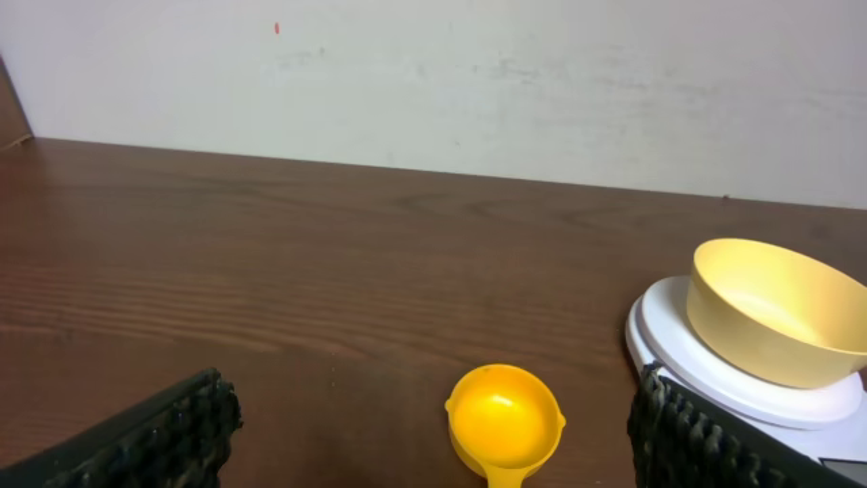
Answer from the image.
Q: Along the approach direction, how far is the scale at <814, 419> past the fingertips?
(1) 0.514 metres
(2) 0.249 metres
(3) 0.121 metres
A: (3) 0.121 metres
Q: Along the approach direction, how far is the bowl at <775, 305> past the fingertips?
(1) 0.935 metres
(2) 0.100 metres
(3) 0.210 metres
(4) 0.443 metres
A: (3) 0.210 metres
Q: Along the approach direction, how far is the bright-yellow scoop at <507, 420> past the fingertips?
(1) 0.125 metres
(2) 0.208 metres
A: (1) 0.125 metres
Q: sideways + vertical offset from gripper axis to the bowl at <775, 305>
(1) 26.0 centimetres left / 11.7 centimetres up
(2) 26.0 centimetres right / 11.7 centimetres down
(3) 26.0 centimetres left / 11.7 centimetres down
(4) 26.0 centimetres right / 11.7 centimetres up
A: (2) 26.0 centimetres right / 11.7 centimetres down
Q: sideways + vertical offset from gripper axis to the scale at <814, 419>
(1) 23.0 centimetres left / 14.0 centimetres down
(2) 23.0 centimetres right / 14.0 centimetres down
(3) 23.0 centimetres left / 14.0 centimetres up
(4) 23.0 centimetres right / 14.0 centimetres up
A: (2) 23.0 centimetres right / 14.0 centimetres down
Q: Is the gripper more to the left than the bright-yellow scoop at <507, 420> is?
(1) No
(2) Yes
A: (2) Yes
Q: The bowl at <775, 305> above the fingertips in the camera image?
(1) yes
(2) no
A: (1) yes
